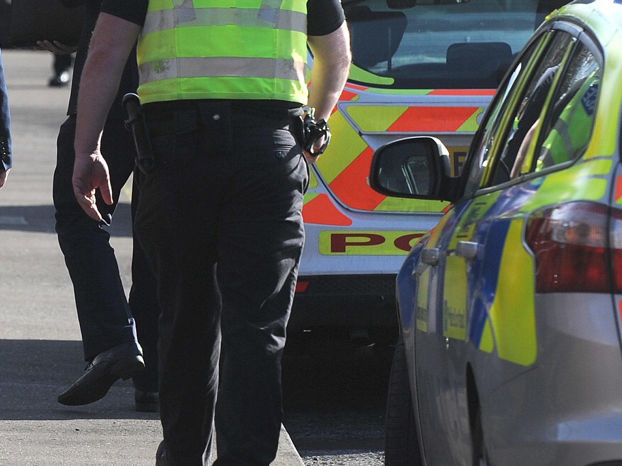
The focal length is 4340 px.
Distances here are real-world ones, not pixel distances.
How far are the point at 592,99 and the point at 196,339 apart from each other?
280 centimetres

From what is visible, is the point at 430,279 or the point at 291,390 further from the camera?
the point at 291,390

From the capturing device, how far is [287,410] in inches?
634

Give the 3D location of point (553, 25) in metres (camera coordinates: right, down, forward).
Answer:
(0.59, -0.50, 10.49)

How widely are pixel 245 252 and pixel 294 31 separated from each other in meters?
0.58

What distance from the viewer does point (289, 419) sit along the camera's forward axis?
621 inches

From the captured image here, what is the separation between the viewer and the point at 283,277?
1102cm

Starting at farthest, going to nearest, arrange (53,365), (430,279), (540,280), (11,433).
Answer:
(53,365) → (11,433) → (430,279) → (540,280)

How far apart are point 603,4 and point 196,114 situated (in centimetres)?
145

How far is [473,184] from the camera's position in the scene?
10790 millimetres

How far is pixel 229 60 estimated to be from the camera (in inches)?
427

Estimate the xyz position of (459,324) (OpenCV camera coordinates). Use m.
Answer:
(0.32, 0.20, 9.49)

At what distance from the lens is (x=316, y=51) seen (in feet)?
37.7

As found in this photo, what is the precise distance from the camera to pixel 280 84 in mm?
10905

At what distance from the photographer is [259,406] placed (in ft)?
36.4

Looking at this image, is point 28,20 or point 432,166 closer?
point 432,166

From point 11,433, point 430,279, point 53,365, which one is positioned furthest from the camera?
point 53,365

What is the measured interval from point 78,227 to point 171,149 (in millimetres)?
3392

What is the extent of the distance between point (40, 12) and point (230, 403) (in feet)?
11.7

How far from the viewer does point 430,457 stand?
10.4 metres

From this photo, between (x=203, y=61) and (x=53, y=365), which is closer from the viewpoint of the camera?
(x=203, y=61)

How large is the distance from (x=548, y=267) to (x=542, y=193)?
1.66ft

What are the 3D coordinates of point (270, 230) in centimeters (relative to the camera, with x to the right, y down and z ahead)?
(-10, -1, 1091)
